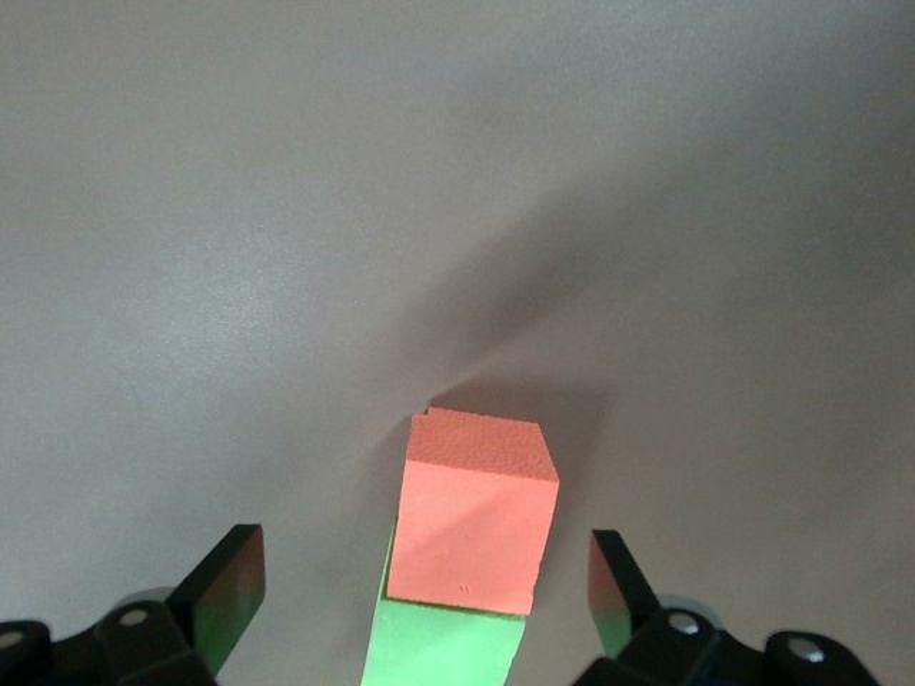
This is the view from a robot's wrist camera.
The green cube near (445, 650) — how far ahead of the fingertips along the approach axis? 2.3 inches
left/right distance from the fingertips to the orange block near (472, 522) 0.6 inches to the right
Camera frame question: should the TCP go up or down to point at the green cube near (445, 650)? down
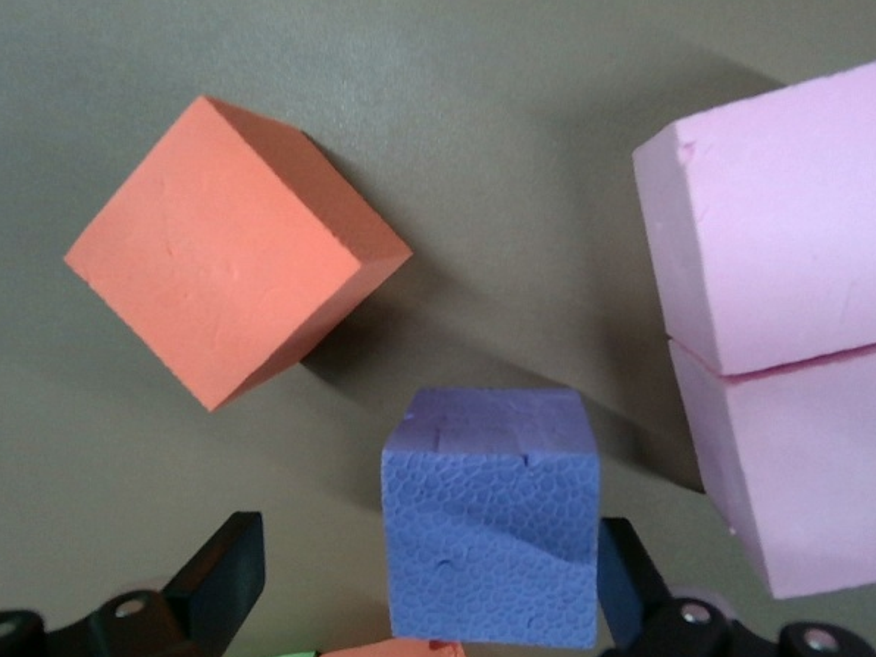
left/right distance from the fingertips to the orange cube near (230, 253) 2.0 inches to the left
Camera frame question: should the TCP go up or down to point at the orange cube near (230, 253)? up
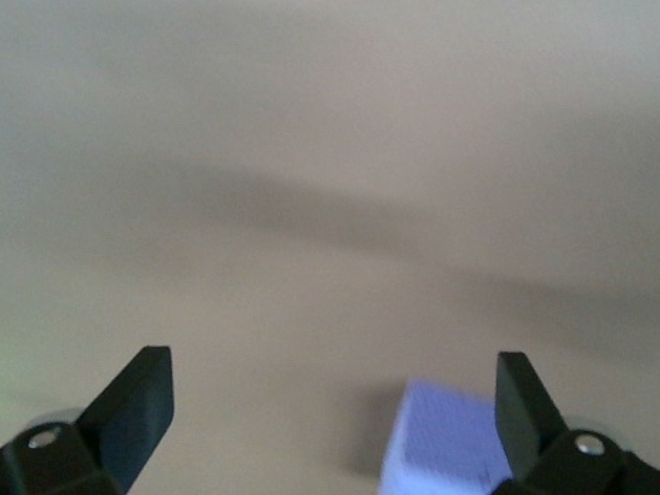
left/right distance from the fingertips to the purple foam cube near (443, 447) 1.8 inches to the right
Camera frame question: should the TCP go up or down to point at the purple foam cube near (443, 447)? down
